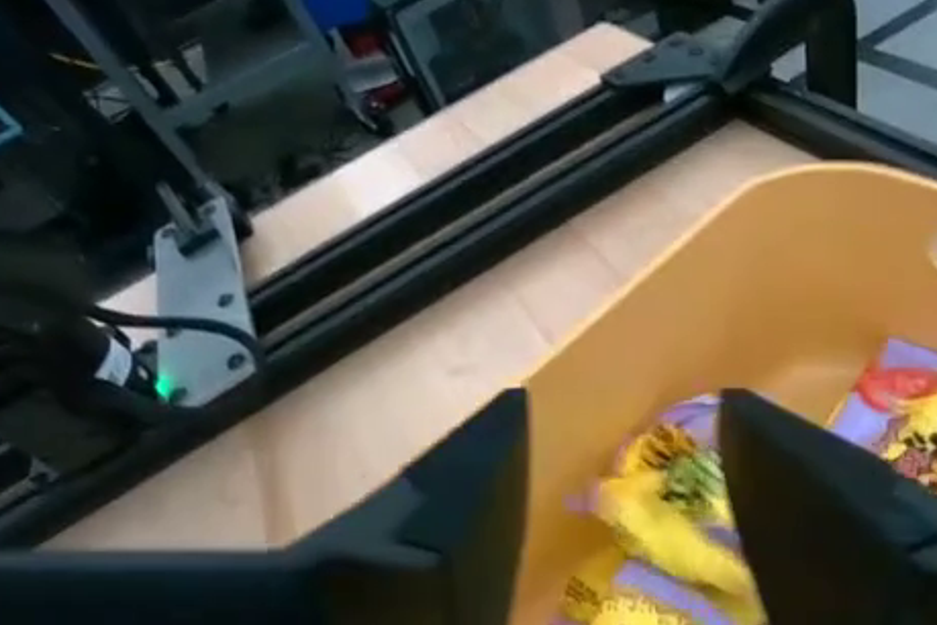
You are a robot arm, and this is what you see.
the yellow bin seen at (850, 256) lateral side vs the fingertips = right
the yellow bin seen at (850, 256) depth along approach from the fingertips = 0.105 m
